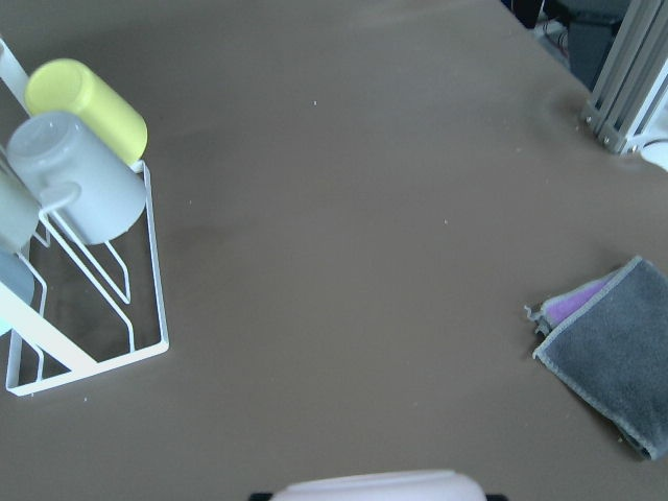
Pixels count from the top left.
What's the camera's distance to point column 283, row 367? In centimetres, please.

About 39.8 cm

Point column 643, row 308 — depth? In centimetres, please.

About 39.8 cm

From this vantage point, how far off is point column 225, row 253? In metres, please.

About 0.469 m

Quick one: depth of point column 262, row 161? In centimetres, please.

About 53.8 cm

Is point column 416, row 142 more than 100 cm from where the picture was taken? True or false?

False

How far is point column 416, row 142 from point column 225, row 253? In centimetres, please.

About 24.1 cm

